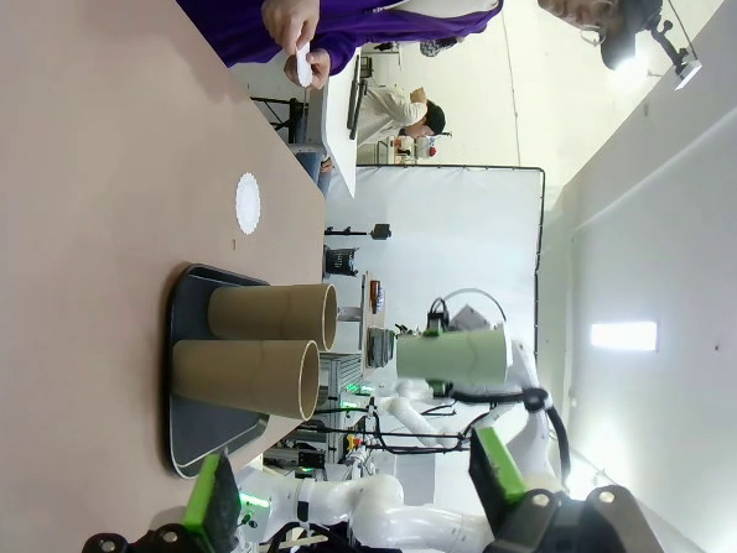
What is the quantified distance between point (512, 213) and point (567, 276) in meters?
1.338

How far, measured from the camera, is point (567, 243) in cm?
425.4

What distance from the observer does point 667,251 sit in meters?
2.778

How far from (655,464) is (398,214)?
8.999 feet

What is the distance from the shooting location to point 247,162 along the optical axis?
674 millimetres

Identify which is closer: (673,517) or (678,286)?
(673,517)

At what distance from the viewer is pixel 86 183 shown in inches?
12.37

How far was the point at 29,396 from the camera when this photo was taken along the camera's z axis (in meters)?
0.252

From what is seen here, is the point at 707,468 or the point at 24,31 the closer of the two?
the point at 24,31

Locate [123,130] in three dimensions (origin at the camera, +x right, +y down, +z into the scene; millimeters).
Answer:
(-226, -136, 358)

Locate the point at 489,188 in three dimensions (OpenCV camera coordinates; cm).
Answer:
(96.1, -69.4, 342.1)

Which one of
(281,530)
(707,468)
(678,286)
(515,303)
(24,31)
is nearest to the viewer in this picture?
(24,31)

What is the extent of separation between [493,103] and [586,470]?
11.594 ft

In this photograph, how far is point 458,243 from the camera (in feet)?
11.286

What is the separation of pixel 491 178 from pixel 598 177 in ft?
4.613

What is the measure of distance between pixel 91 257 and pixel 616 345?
3972 millimetres

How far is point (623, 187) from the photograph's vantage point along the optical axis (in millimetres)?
3460

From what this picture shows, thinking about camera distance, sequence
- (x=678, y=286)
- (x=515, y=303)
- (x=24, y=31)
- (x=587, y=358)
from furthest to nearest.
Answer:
1. (x=587, y=358)
2. (x=515, y=303)
3. (x=678, y=286)
4. (x=24, y=31)

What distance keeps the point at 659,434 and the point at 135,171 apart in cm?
341.8

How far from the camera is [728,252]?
6.780 feet

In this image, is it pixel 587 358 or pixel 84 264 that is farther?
pixel 587 358

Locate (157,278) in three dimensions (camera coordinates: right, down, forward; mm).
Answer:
(-223, 2, 440)

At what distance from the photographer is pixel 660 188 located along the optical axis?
2861mm
